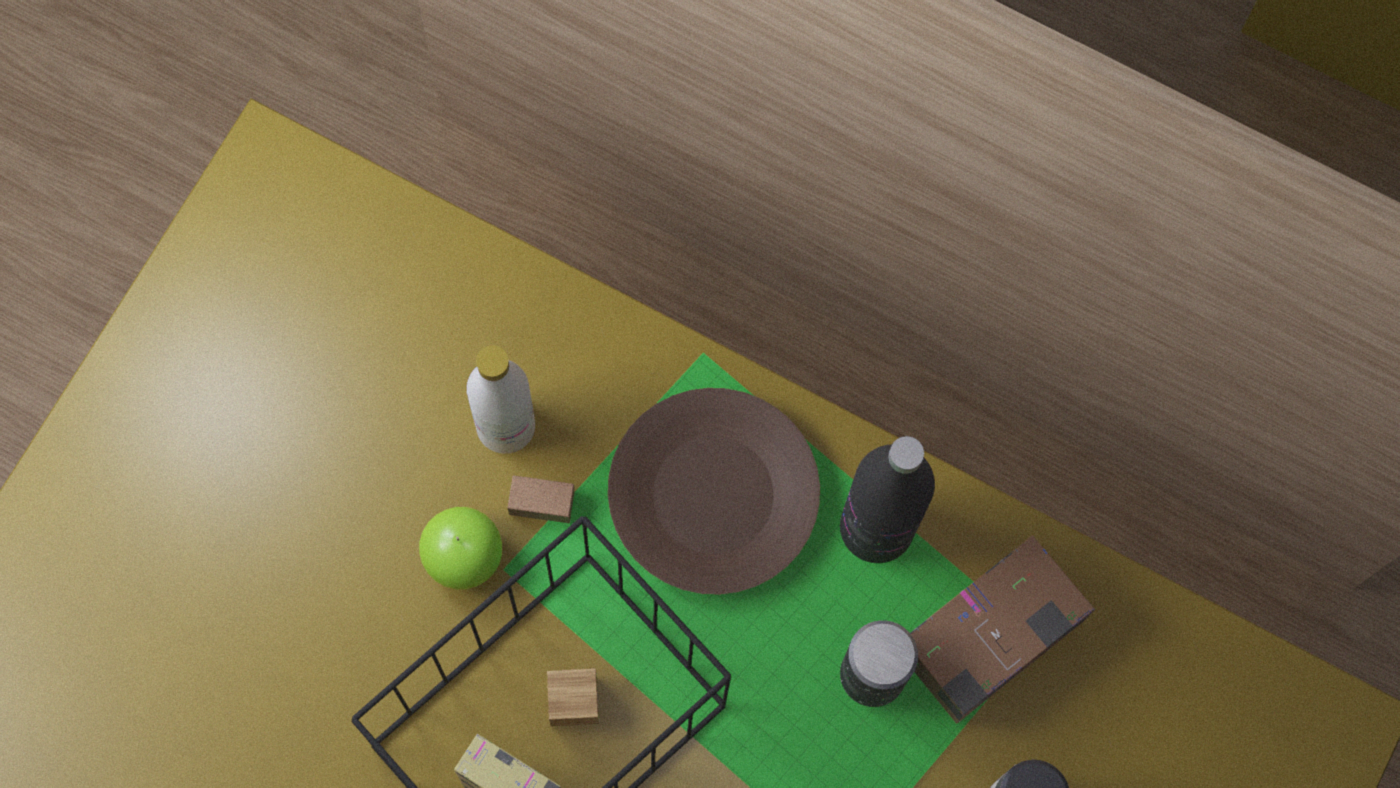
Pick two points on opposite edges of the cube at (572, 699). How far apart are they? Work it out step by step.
Real size ≈ 5.2 cm
Edges: (571, 670), (574, 724)
Size in the image = √((574 - 571)² + (724 - 670)²) = 54 px
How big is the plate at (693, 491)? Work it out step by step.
Real size ≈ 21.2 cm
Edges: (608, 491), (819, 491)
Size in the image = 819 - 608 = 211 px
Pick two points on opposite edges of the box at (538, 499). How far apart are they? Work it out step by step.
Real size ≈ 6.3 cm
Edges: (510, 495), (572, 504)
Size in the image = √((572 - 510)² + (504 - 495)²) = 63 px
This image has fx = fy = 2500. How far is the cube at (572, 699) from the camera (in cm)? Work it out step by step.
Distance from the camera = focal length · real size / size in the image = 2500 · 5.2 / 54 = 240.7 cm
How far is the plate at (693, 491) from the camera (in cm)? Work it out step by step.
Distance from the camera = focal length · real size / size in the image = 2500 · 21.2 / 211 = 251.2 cm
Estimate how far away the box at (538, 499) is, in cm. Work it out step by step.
Distance from the camera = focal length · real size / size in the image = 2500 · 6.3 / 63 = 250.0 cm
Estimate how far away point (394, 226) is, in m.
2.604
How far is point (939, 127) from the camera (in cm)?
260.7
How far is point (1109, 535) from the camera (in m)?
3.279
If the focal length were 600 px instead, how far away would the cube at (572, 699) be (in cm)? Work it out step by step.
Distance from the camera = focal length · real size / size in the image = 600 · 5.2 / 54 = 57.8 cm
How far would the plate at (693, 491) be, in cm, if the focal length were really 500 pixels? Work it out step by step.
Distance from the camera = focal length · real size / size in the image = 500 · 21.2 / 211 = 50.2 cm
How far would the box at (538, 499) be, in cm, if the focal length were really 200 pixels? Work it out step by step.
Distance from the camera = focal length · real size / size in the image = 200 · 6.3 / 63 = 20.0 cm
